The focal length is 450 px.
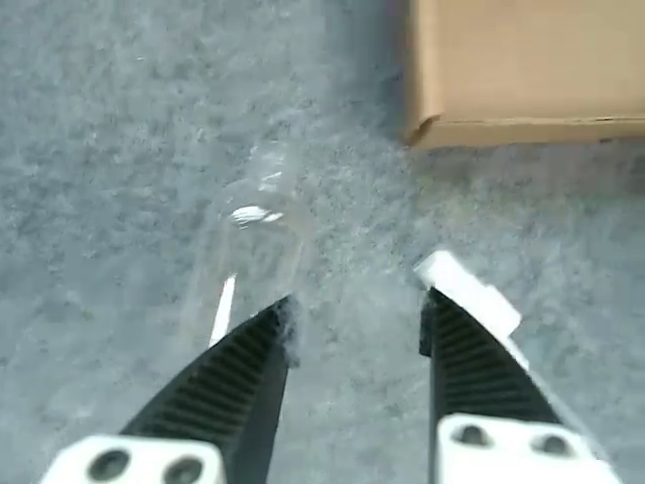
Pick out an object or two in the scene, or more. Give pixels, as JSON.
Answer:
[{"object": "clear topless bottle", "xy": [255, 247]}]

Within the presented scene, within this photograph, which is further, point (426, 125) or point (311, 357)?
point (311, 357)

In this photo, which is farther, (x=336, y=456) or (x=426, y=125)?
(x=336, y=456)

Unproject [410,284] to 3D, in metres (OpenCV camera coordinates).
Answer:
(0.037, 0.018, 0.188)

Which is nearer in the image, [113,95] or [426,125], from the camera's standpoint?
[426,125]

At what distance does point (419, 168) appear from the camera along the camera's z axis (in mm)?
189

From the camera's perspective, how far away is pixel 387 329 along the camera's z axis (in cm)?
18.8

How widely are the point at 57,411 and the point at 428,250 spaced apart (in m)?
0.168

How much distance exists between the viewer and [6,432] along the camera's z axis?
190 mm

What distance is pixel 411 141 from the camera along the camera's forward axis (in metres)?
0.181

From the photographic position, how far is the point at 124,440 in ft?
0.255

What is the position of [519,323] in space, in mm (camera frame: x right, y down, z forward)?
(81, 34, 187)

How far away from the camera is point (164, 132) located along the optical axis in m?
0.191

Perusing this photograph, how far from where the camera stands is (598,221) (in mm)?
188

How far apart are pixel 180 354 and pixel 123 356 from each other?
2.4 cm

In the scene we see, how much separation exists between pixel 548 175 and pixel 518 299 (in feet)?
0.172

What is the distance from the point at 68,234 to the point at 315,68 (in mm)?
125

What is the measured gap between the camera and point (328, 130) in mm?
190
